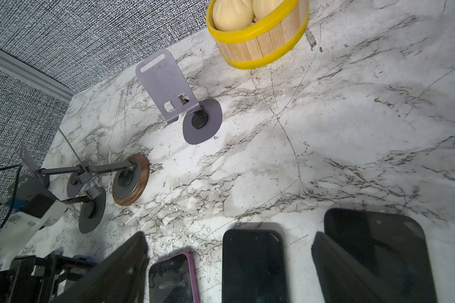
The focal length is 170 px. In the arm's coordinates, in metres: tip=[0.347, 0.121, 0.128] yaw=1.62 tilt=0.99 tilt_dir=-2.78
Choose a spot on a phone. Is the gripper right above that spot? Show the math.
Phone: pixel (253, 260)
Spot straight below the gripper: (275, 241)
Error right in the image ≈ -0.026 m
Error up in the image ≈ -0.018 m
Image right, in the arm's axes = (cos(yaw), sin(yaw)) = (cos(1.62), sin(1.62)) = (-0.049, 0.999)
Image up, in the arm's axes = (-sin(yaw), cos(yaw)) = (-0.999, -0.049)
Move = error right × image right + error up × image up = -0.026 × (-0.049, 0.999) + (-0.018) × (-0.999, -0.049) = (0.019, -0.025) m
Goal = tip + move = (0.347, 0.121) + (0.019, -0.025) = (0.366, 0.096) m
Length of the move = √(0.019² + (-0.025)²) = 0.031 m
Lined up (within 0.02 m)? 0.031 ≥ 0.02, so no
